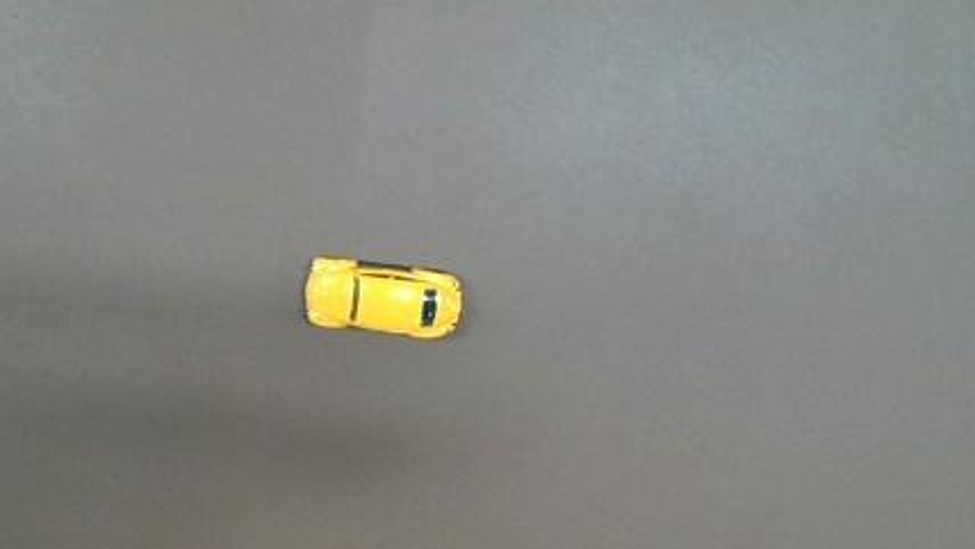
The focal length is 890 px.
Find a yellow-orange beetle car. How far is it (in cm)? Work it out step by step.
Pixel: (415, 301)
Endpoints: (305, 289), (461, 307)
Apparent size = sqrt((461 - 305)**2 + (307 - 289)**2) = 157 px
Physical size ~ 10.5 cm
Distance from the camera = focal length * physical size / apparent size = 890 * 10.5 / 157 = 59.5 cm
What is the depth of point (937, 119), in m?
0.572
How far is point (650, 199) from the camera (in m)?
0.596
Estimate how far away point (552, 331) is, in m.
0.618
